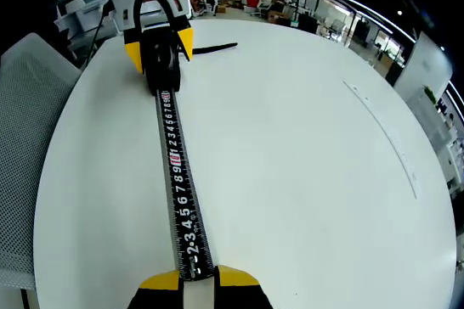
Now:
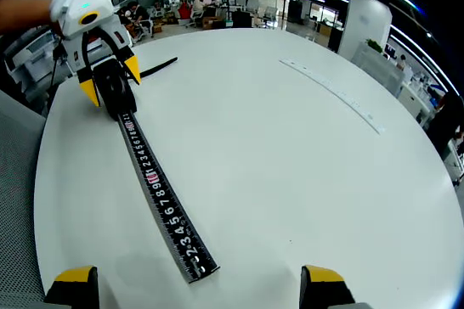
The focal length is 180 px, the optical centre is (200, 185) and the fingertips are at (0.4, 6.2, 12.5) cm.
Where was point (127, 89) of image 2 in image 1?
[175, 64]
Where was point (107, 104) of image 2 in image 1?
[148, 76]
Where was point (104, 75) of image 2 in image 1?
[152, 43]
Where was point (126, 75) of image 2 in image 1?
[178, 48]
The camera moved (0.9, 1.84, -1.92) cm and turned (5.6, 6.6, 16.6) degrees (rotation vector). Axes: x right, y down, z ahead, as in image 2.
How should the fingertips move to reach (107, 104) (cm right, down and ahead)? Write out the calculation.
Same point in image 1: (148, 76)
Lens distortion: too large to triangulate
Depth by eye: about 21.7 cm
Right of the camera: about -13.4 cm
Down from the camera: about -11.7 cm
From the fingertips = (right, down, depth) - fingertips = (-13.4, -11.7, 21.7) - (0.4, 6.2, 12.5) = (-13.8, -17.9, 9.2) cm
Between the fingers? no
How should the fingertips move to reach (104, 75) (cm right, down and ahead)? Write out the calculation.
Same point in image 1: (152, 43)
Lens distortion: too large to triangulate
Depth by eye: about 18.9 cm
Right of the camera: about -13.3 cm
Down from the camera: about -15.2 cm
From the fingertips = (right, down, depth) - fingertips = (-13.3, -15.2, 18.9) - (0.4, 6.2, 12.5) = (-13.7, -21.4, 6.4) cm
Between the fingers? no
